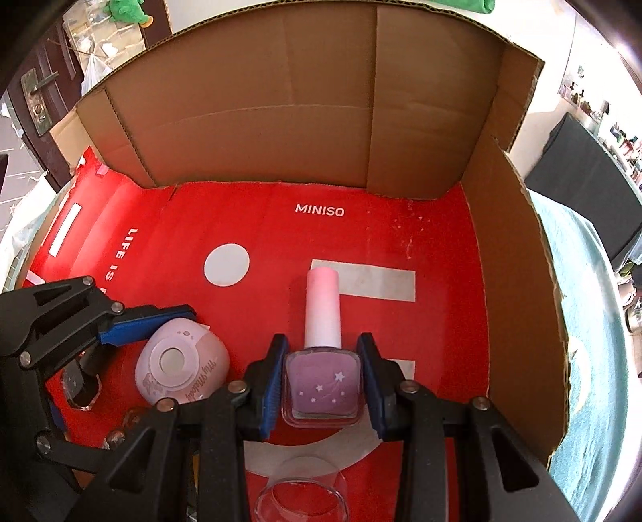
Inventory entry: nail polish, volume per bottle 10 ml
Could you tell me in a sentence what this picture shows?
A black and blue gripper reaches into an open cardboard box with a red bottom, with its jaws around a small bottle of purple nail polish.
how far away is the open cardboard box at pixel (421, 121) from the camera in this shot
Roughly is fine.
The depth is 0.11 metres.
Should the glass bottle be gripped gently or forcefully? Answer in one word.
Gently
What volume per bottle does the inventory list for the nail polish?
The inventory lists 10 ml per bottle.
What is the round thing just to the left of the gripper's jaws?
It is a small pale pink, rounded object with a circular detail on its face.
